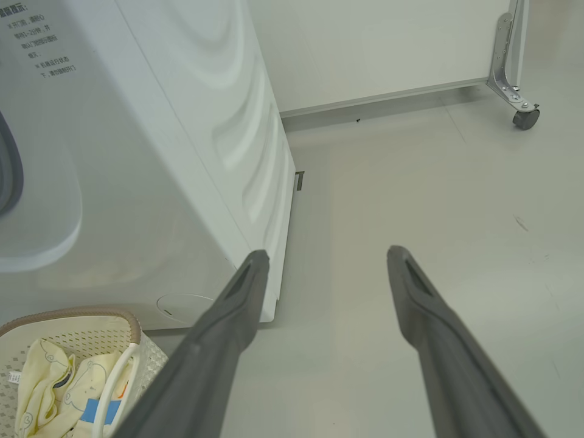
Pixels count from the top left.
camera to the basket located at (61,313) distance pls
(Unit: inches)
18.8 in.

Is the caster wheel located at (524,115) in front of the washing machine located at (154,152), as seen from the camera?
No.

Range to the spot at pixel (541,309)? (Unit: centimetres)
41.0 cm.

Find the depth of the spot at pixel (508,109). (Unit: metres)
0.770 m.

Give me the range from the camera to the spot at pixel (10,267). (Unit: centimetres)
44.0 cm.

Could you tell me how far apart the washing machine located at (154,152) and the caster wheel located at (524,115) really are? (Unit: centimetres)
82.9 cm.

